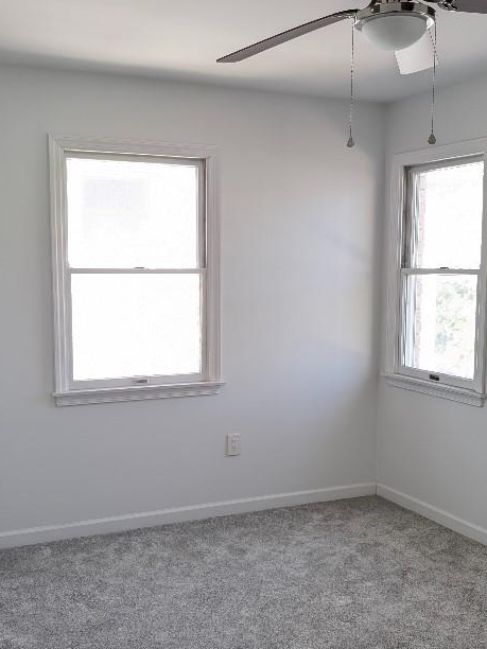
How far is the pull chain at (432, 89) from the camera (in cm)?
229.3
